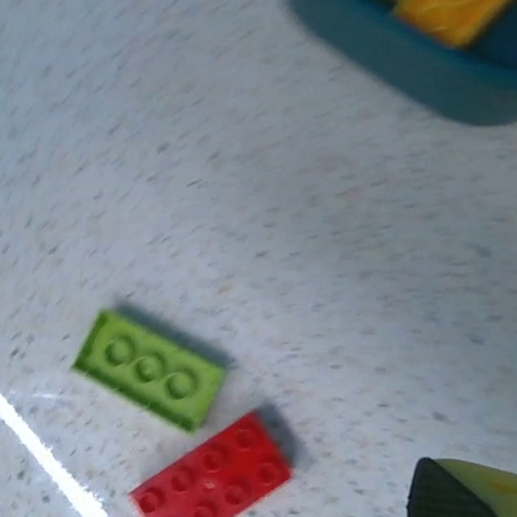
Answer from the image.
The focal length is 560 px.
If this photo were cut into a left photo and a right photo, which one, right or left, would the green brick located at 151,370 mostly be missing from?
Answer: right
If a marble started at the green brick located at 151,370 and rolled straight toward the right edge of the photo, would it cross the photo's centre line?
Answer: yes
